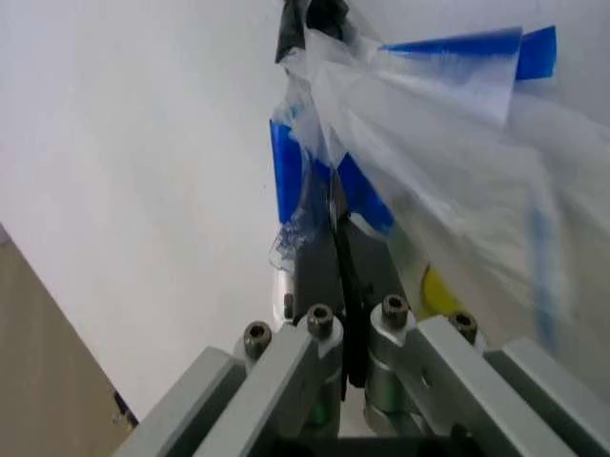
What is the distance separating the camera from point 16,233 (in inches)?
24.42

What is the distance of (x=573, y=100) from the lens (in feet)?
0.635

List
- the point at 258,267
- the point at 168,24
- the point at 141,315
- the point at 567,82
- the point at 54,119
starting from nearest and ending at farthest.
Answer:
the point at 567,82
the point at 168,24
the point at 258,267
the point at 54,119
the point at 141,315

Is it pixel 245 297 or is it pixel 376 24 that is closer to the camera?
pixel 376 24

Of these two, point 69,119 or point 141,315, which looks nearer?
point 69,119

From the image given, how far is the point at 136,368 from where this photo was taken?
1.996ft

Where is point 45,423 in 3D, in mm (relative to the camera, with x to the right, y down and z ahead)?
(-1311, 729, 1557)

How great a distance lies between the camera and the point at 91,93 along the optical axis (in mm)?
390

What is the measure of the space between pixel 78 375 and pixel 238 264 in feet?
6.074

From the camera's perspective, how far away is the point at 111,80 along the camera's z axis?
367mm

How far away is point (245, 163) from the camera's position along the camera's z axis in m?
0.325

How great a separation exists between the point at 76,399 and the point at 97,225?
1.649 m

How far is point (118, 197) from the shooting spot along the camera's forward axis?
0.442 metres

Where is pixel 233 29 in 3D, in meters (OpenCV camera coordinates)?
(-0.064, -0.139, 0.281)

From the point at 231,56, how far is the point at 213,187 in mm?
113

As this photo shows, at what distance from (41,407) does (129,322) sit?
1.538m

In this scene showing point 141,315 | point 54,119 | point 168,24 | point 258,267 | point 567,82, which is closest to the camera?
point 567,82

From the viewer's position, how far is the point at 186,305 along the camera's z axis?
460 millimetres

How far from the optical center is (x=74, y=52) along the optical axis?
0.377m

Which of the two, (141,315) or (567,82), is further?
(141,315)

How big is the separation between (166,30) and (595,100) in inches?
13.96

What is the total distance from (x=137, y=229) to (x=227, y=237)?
16.7cm

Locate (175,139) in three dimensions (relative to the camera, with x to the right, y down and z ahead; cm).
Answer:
(-14.6, -8.0, 35.5)
